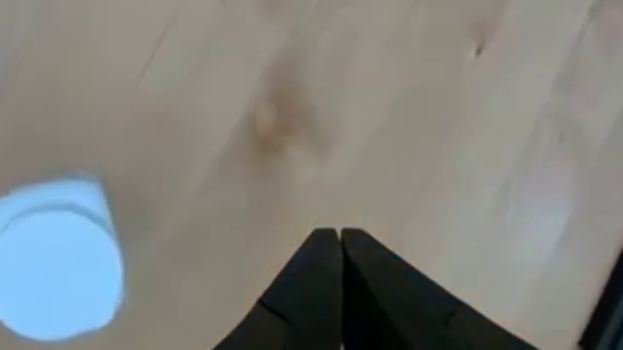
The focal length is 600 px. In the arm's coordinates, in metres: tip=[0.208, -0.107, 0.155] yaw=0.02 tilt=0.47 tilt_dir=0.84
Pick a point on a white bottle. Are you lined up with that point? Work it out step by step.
White bottle: at (52, 261)
Going straight down, the gripper lands at: (181, 195)
Offset right in the picture: about -0.051 m
Offset up in the picture: about -0.012 m
Picture right, in the arm's axes = (cos(yaw), sin(yaw)) = (cos(0.02), sin(0.02)) = (1.000, 0.020)
Picture up, in the arm's axes = (-sin(yaw), cos(yaw)) = (-0.020, 1.000)
Move = offset right * picture right + offset up * picture up = -0.051 * (1.000, 0.020) + (-0.012) * (-0.020, 1.000) = (-0.051, -0.013) m
New position = tip + move = (0.208, -0.107) + (-0.051, -0.013) = (0.157, -0.120) m
Distance to move = sqrt((-0.051)^2 + (-0.013)^2) = 0.053 m
Lined up (within 0.02 m)? 0.053 >= 0.02, so no
